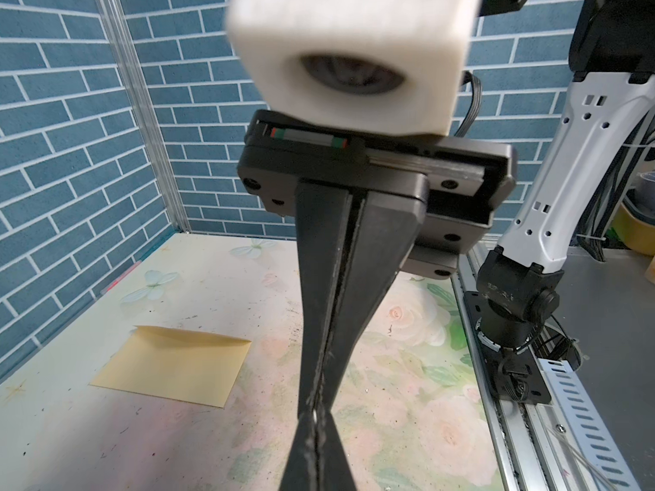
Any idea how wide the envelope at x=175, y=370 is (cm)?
I'd put it at 11.7 cm.
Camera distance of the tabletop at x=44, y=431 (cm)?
Close to 39.3 cm.
